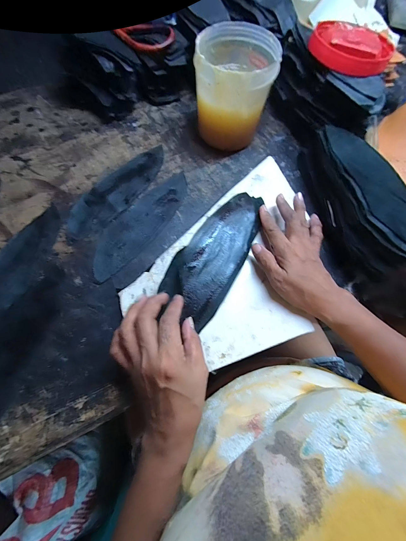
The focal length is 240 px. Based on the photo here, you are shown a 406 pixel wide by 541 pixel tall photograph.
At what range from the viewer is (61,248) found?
1.150 ft

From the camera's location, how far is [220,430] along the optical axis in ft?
0.788

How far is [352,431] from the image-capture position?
0.524 ft

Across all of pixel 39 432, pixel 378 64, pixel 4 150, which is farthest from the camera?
pixel 4 150

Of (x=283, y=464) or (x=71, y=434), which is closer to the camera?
(x=283, y=464)

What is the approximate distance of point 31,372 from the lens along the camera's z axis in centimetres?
28.5

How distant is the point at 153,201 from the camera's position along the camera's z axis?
38.5 centimetres

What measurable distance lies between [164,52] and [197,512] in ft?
1.951

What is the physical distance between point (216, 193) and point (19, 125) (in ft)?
1.259

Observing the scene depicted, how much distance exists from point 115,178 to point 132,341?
0.953 ft

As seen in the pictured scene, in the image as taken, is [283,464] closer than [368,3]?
Yes

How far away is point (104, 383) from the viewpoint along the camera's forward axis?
0.949 ft

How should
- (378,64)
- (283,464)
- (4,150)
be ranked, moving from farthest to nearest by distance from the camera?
(4,150), (378,64), (283,464)

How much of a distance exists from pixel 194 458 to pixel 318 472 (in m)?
0.145

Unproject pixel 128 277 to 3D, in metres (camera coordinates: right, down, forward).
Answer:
(-0.107, 0.010, 0.337)

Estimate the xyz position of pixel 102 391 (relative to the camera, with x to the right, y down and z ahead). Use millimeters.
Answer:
(-121, 146, 285)

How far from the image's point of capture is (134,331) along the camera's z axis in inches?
9.18

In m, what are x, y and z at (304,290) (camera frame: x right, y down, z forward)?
(0.120, 0.023, 0.282)

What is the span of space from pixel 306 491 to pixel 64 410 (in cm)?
26.2

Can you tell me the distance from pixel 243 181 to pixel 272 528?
0.384 metres

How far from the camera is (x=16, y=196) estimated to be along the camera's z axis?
37.9cm

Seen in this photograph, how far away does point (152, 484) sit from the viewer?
0.214m

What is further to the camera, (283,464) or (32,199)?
(32,199)
